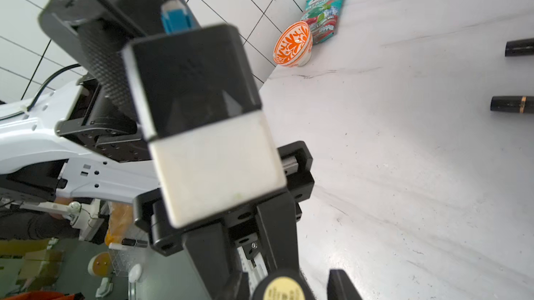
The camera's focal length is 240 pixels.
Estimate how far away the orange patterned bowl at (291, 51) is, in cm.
61.3
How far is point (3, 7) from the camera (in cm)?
44.2
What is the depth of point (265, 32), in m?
0.692
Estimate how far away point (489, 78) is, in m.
0.345
